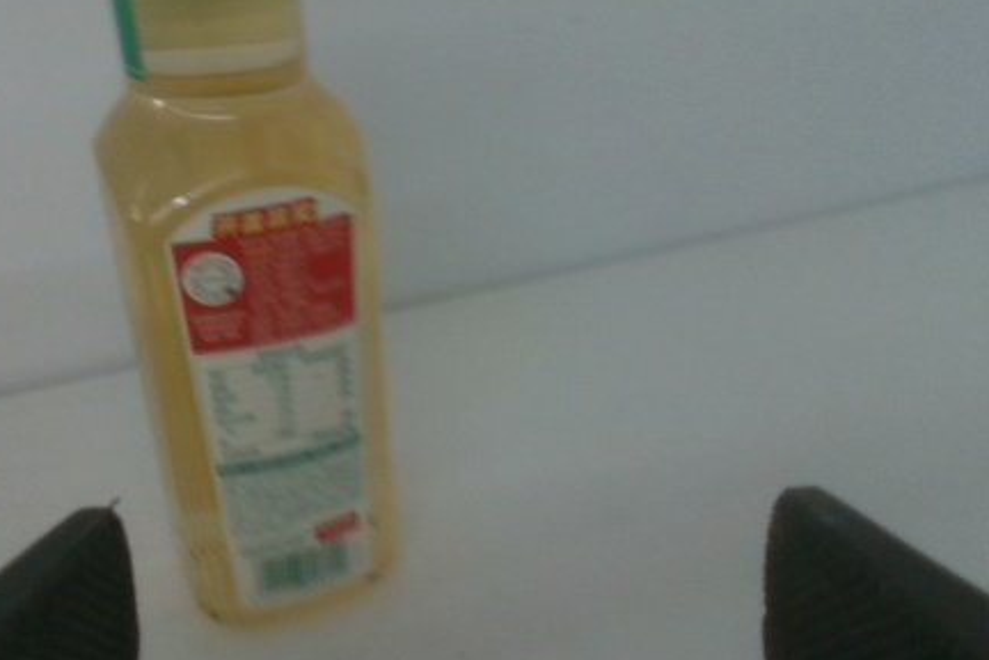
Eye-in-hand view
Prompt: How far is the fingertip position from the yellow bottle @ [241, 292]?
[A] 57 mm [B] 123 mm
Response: [B] 123 mm

